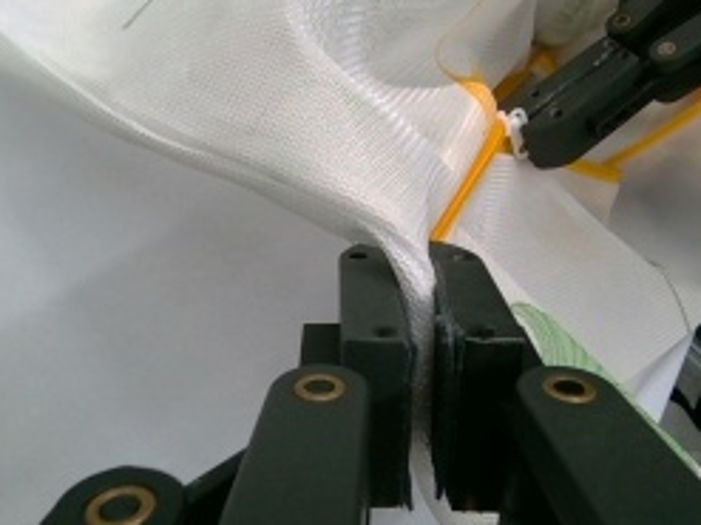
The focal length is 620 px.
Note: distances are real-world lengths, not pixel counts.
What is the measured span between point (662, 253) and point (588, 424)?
23.2cm

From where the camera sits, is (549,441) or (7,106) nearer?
(549,441)

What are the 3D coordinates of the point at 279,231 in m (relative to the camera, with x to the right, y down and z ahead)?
(-0.023, -0.010, 0.202)

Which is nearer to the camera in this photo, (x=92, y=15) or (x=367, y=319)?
(x=367, y=319)

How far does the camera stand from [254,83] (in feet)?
0.413

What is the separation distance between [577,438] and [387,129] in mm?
76

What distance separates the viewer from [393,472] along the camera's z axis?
0.084 meters

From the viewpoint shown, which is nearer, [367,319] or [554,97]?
[367,319]

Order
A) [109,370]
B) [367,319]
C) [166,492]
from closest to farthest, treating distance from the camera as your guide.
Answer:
[166,492] → [367,319] → [109,370]

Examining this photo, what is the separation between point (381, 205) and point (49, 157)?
0.409ft

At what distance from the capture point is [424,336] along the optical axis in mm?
94

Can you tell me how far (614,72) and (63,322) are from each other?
0.183 metres

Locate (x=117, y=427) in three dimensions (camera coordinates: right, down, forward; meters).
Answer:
(-0.059, 0.042, 0.154)

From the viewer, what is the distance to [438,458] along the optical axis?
0.088 meters

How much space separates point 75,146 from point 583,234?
0.187 meters

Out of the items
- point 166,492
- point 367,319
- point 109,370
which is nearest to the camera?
point 166,492

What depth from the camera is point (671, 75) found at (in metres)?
0.193

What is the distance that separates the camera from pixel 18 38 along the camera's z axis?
0.182 metres

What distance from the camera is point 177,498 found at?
0.059 metres

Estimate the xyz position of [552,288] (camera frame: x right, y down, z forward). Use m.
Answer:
(0.075, 0.010, 0.229)

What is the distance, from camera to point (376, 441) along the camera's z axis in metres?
0.083

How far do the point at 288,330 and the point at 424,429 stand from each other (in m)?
0.097

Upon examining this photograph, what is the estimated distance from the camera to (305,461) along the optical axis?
62 millimetres
